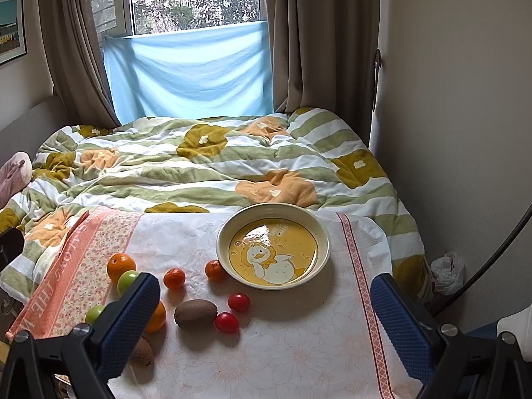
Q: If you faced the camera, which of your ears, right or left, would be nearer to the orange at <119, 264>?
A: right
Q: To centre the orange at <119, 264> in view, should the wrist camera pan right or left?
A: left
